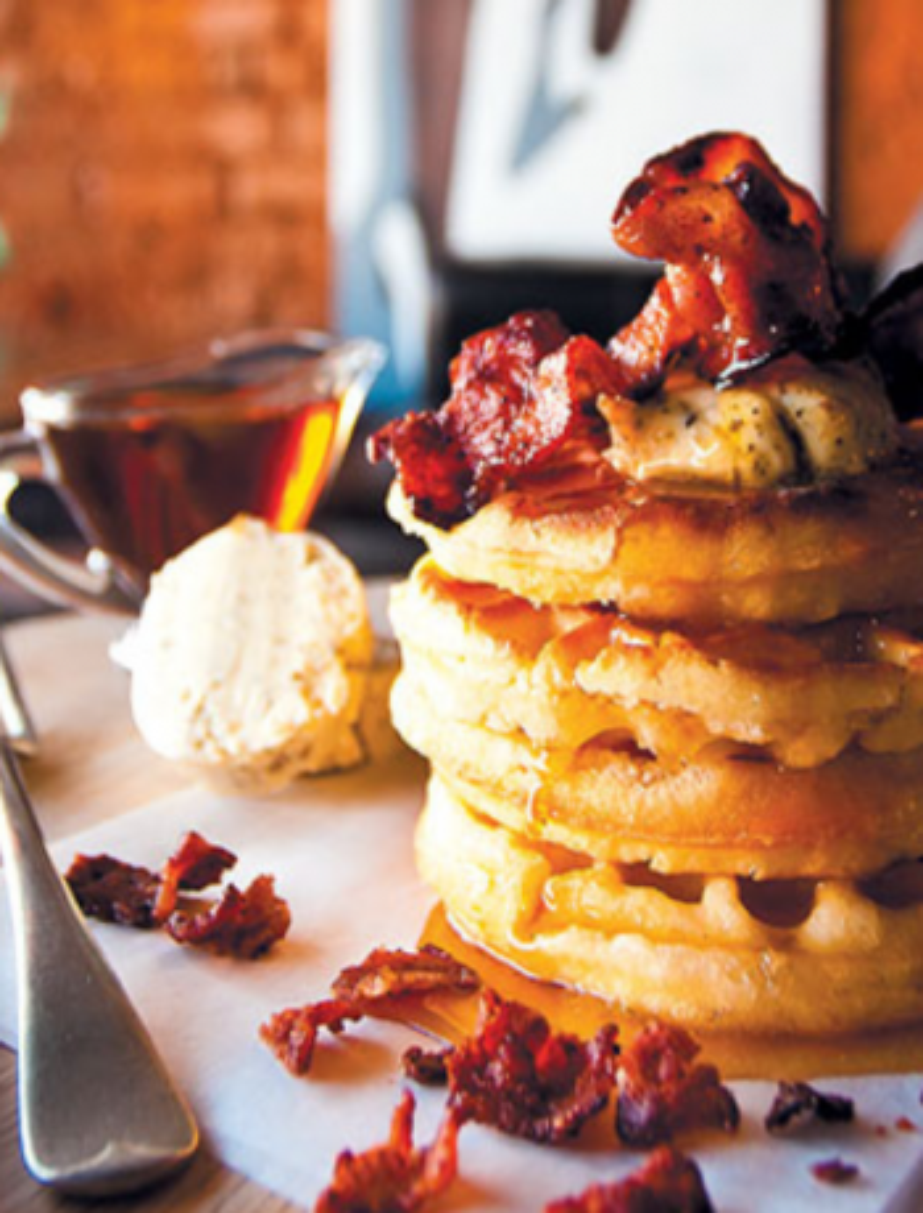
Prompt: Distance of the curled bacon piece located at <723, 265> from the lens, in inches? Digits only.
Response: 13

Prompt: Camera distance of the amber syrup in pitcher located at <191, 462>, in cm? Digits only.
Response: 52

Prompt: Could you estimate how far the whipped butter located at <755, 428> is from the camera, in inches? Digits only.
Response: 13

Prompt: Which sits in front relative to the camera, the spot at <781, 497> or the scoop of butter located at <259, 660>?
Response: spot at <781, 497>

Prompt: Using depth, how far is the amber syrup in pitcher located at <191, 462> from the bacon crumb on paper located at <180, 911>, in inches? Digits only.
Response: 7

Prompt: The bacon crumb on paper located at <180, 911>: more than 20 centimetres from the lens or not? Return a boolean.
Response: true

